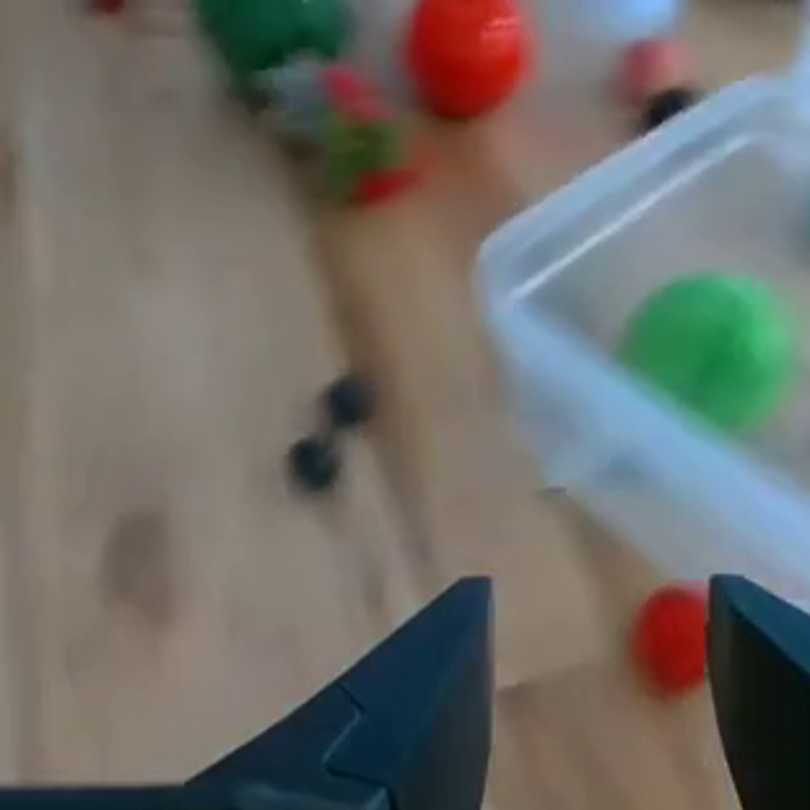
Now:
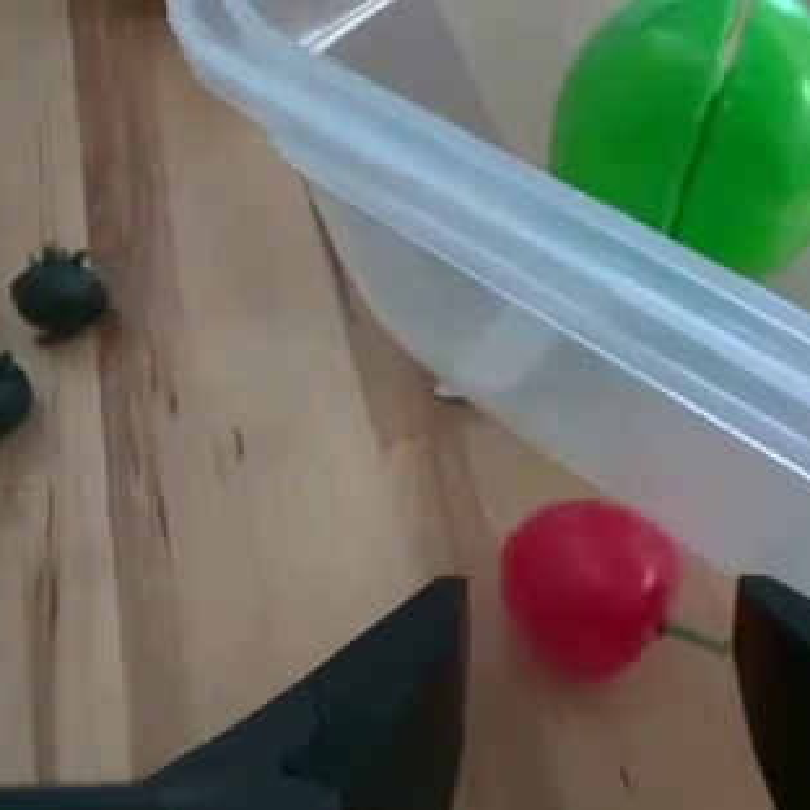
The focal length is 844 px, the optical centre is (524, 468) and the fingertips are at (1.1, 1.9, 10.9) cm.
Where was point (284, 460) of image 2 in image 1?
[488, 511]
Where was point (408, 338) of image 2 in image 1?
[533, 448]
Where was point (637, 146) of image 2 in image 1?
[674, 354]
